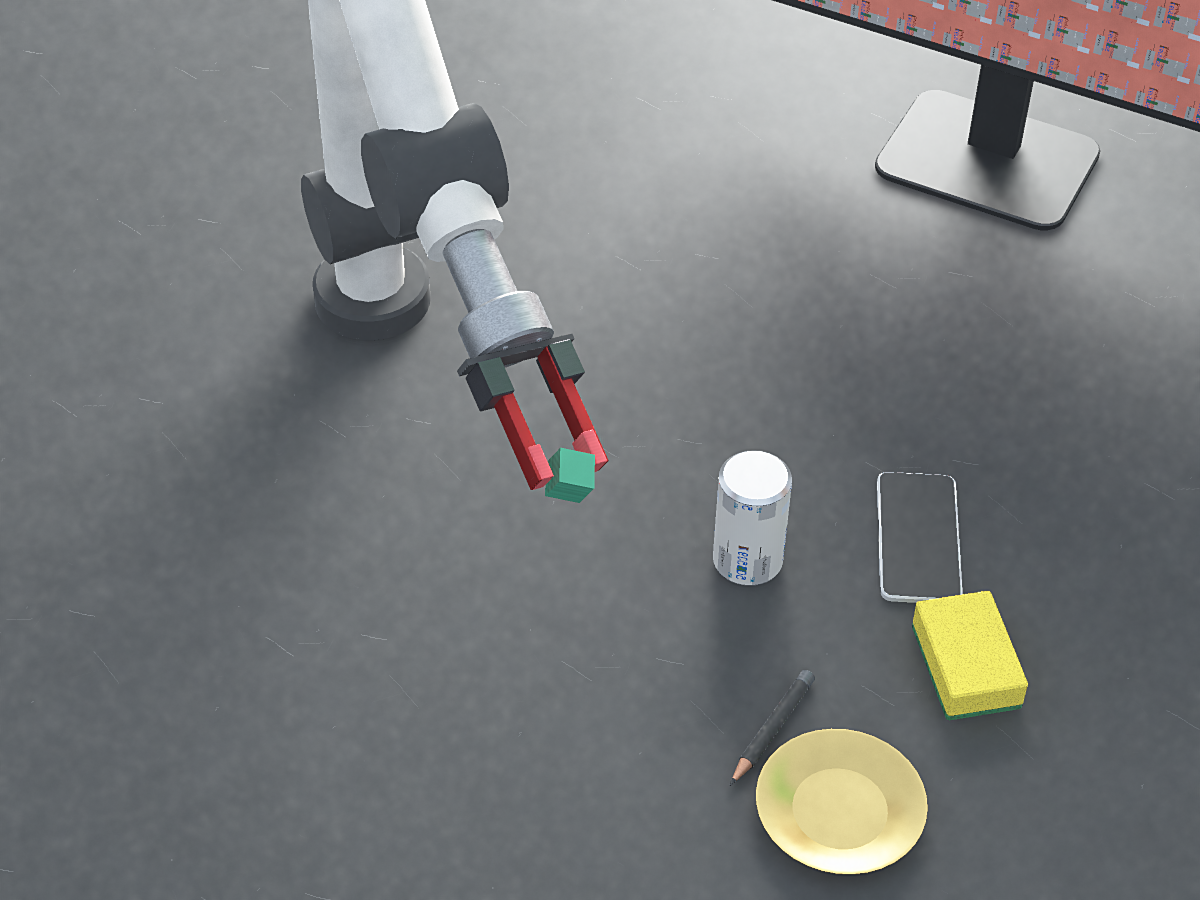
### Is the can near [751, 517]'s width under 0.099 m? (Y/N)
Y

### Next: the phone near [918, 537] or the cube near [571, 475], which is closer to the camera?
the cube

### The length of the sponge near [969, 655] is what in m?
0.1 m

### Would the sponge near [969, 655] make it through a 0.2 m-wide passage? (Y/N)
Y

### 0.04 m wide hole, the phone near [918, 537] pass or not
(Y/N)
N

### How much distance separates the camera from the can near [751, 517] in m?
1.9 m

